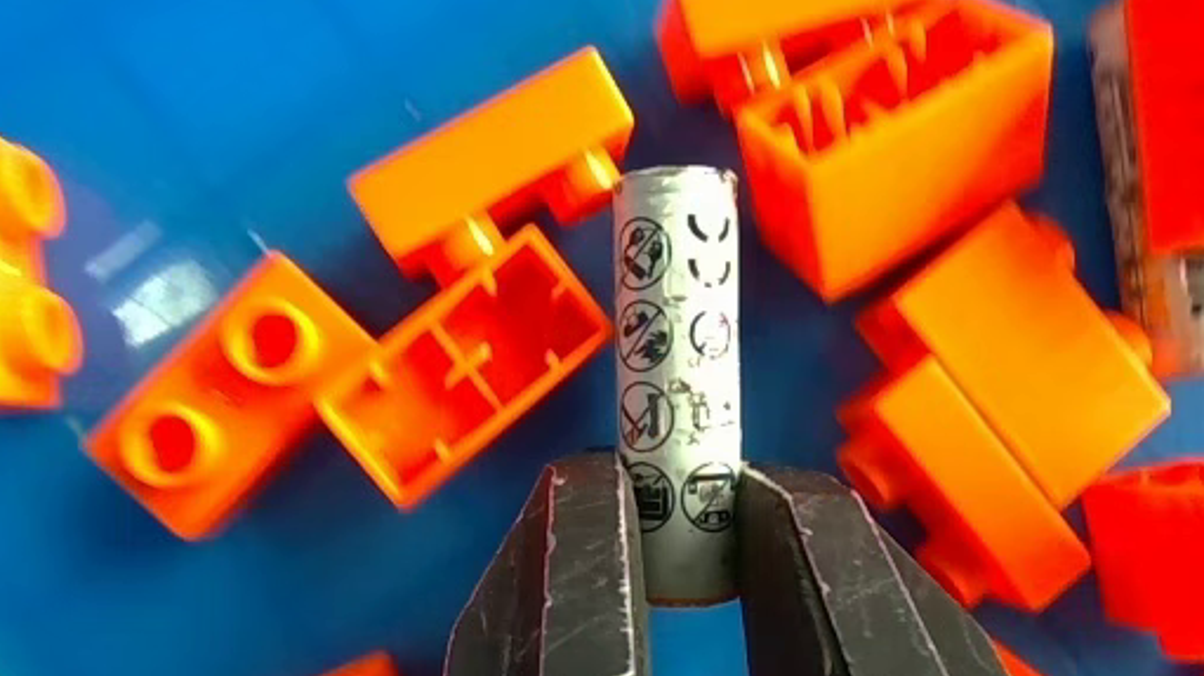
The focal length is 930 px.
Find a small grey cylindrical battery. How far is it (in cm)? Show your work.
Pixel: (675, 213)
Edge pixels: (675, 168), (681, 601)
Size in the image = sqrt((681 - 675)^2 + (601 - 168)^2) = 433 px
Physical size ≈ 4.8 cm
Distance from the camera = focal length * physical size / size in the image = 930 * 4.8 / 433 = 10.3 cm
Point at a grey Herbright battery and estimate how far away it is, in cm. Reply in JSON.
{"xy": [1186, 300], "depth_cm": 11.1}
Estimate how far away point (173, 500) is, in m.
0.102
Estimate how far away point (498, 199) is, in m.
0.103
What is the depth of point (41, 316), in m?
0.101
